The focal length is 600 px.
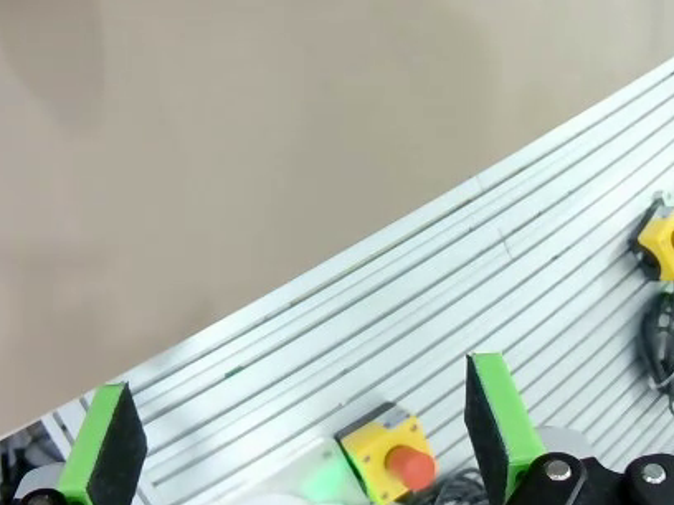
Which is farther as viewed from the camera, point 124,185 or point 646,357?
point 646,357

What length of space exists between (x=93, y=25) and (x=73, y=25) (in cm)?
1.5

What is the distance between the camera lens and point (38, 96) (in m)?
0.372

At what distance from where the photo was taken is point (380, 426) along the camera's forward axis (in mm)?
588

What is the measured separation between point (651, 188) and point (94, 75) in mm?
762

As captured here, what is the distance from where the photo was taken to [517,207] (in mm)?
701

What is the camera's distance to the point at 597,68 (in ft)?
1.893

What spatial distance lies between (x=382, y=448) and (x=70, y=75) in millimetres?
436

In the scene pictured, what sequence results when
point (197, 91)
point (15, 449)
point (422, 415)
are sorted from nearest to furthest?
point (197, 91)
point (422, 415)
point (15, 449)

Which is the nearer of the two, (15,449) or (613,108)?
(613,108)

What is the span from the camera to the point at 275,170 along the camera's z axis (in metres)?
0.441

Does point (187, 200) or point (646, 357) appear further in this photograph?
point (646, 357)

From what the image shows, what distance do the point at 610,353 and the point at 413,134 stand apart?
1.603 ft

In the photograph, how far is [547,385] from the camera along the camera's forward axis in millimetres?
726

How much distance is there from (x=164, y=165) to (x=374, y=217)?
168 millimetres

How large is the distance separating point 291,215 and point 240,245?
45mm

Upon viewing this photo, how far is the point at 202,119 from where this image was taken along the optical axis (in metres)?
0.419

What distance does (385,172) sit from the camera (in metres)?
0.477

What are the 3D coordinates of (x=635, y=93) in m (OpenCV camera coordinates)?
(0.445, -0.228, 0.793)

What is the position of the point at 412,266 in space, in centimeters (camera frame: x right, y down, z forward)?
(8.1, 1.6, 64.5)

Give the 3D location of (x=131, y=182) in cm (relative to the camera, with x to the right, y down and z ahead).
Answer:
(-14.3, -4.8, 40.0)

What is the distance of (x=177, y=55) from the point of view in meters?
0.411

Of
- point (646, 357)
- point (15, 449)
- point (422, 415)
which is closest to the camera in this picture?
point (422, 415)
